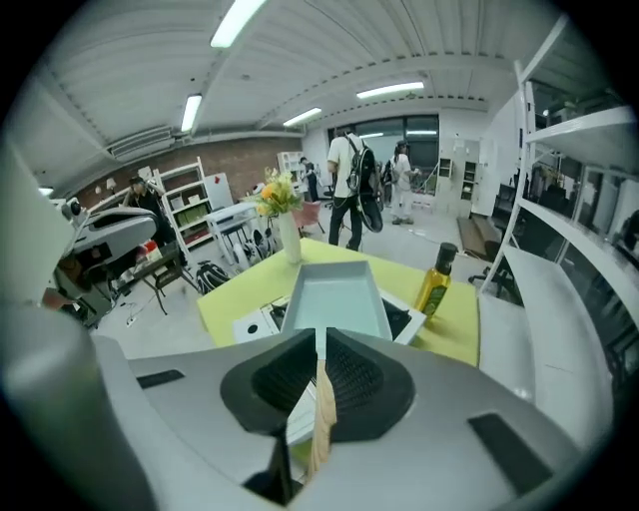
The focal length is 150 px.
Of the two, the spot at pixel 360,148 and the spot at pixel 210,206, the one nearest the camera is the spot at pixel 360,148.
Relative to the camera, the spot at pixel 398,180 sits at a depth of 251cm.
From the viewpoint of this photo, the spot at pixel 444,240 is 218cm away.
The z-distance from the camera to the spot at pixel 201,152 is 292cm.
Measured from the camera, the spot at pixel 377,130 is 364cm away.
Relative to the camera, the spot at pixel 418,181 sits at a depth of 361cm.
